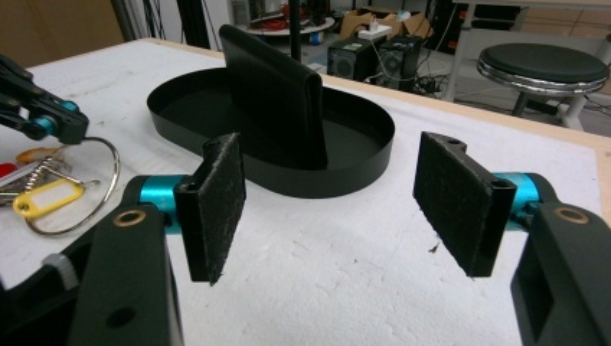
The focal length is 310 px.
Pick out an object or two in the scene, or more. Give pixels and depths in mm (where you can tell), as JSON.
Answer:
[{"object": "tray", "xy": [360, 165], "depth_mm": 253}, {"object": "yellow tag", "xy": [39, 199], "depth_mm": 264}, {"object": "ring", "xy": [107, 179]}]

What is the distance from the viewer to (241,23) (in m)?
2.998

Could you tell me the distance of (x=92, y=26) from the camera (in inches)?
66.08

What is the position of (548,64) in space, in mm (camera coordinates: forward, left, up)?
(858, -671, 299)

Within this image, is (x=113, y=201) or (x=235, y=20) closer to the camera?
(x=113, y=201)

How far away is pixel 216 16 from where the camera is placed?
223.4cm

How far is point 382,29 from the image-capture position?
1851 millimetres

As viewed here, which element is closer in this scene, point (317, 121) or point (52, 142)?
point (317, 121)

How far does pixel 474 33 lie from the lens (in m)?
1.540

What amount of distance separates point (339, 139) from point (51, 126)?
26.0 cm

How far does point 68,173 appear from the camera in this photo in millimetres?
296

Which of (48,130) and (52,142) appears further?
(52,142)

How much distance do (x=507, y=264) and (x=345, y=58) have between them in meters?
1.591

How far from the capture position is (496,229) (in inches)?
3.02

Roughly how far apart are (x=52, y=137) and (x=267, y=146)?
24.9cm

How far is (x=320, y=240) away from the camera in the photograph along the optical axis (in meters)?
0.229

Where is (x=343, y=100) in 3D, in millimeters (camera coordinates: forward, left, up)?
(363, -44, 83)

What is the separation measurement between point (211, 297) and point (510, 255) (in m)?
0.202
